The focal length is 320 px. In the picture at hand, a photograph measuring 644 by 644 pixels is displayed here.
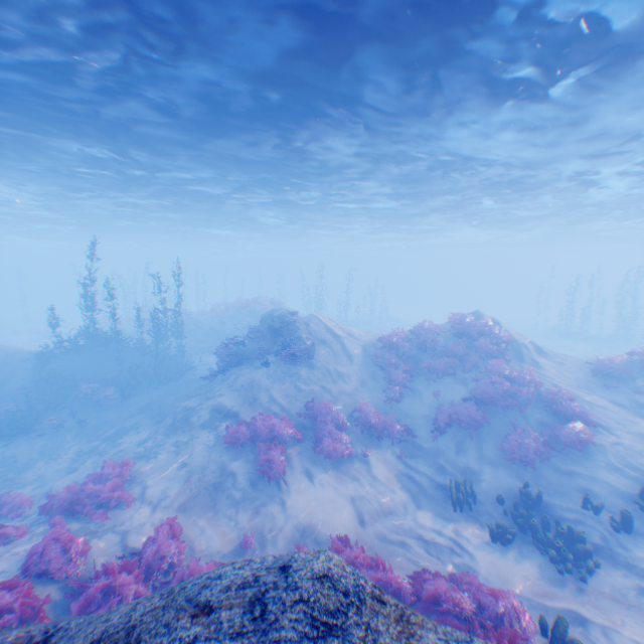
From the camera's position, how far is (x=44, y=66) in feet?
31.9

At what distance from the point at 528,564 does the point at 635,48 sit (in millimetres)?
14174

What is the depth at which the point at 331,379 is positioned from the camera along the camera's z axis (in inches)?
591

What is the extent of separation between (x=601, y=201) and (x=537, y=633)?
31227 mm

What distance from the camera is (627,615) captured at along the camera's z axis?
6867mm

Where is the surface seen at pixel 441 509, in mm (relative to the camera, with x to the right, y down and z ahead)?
(3862, 6079, 10430)

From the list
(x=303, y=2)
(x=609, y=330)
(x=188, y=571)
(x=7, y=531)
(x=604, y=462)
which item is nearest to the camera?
(x=188, y=571)

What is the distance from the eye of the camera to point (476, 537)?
30.3 feet

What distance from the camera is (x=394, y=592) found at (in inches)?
255

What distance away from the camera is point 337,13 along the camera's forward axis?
25.3 ft

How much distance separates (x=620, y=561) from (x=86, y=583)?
40.0ft

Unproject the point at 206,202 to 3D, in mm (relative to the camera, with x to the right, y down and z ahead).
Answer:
(-9678, -10016, 27047)

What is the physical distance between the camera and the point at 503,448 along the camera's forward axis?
11648 mm

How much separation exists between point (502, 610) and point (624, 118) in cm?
1715

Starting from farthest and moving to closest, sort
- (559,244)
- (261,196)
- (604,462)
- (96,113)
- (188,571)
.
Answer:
(559,244)
(261,196)
(96,113)
(604,462)
(188,571)

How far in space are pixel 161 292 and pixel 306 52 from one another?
17061mm

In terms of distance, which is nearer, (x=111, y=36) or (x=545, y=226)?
(x=111, y=36)

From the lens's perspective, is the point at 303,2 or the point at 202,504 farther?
the point at 202,504

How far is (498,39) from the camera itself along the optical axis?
8.53 metres

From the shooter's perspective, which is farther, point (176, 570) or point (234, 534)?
point (234, 534)

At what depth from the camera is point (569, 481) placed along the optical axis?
1045cm

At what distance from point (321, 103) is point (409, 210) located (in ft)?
65.6

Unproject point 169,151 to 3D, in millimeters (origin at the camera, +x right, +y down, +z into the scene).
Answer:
(-7649, -8558, 16156)
